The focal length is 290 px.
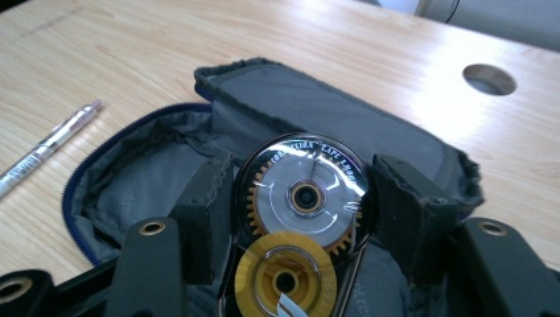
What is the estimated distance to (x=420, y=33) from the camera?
0.334m

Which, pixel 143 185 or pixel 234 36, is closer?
pixel 143 185

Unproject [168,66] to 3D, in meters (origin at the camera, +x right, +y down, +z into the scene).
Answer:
(-0.116, -0.095, 0.298)

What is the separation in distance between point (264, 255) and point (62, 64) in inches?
13.51

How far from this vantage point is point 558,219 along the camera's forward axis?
199 millimetres

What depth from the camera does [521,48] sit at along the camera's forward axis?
0.318 metres

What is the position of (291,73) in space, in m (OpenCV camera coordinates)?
(0.011, -0.078, 0.264)

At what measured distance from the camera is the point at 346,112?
0.218 metres

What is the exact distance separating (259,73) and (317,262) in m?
0.207

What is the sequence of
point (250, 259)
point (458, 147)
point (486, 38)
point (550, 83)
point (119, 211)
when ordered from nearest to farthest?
1. point (250, 259)
2. point (119, 211)
3. point (458, 147)
4. point (550, 83)
5. point (486, 38)

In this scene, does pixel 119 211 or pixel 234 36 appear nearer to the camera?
pixel 119 211

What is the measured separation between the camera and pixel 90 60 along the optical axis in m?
0.305

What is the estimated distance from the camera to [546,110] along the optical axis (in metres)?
0.261

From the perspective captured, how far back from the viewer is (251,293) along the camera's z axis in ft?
0.234

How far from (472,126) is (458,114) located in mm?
16

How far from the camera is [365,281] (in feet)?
0.548

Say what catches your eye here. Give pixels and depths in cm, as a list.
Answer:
- correction tape dispenser (300, 204): 8.9 cm

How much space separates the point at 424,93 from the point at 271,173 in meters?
0.241
